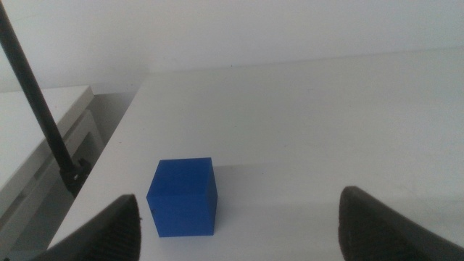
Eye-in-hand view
Input: I need the approach-axis distance from the fingertips to the black rod at 10,43. Answer in millimetres.
Output: Close to 273 mm.
Input: Left of the end effector or right of it, where's the blue cube at 183,192?
Output: Going by the photo, left.
Input: Distance the end effector must still advance to come level with the blue cube at 183,192, in millimetres?
Output: 119 mm along the approach axis.
